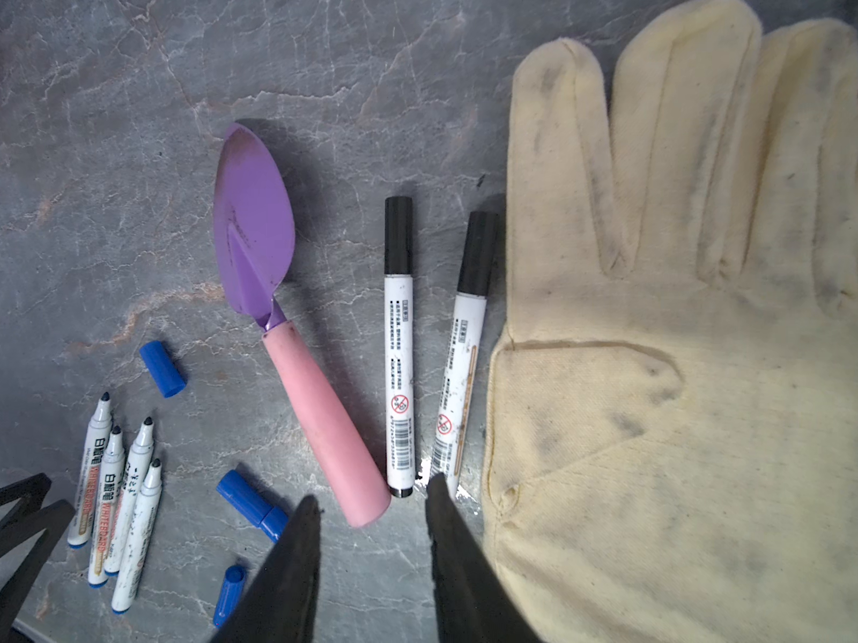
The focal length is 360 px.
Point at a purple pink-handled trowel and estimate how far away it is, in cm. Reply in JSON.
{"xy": [252, 217], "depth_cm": 17.5}
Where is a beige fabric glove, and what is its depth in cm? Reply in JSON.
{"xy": [685, 480], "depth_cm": 14.3}
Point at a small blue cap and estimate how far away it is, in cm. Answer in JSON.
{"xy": [235, 579], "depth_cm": 22.7}
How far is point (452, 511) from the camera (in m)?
0.082
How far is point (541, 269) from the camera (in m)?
0.150
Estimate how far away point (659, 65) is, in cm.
12.8
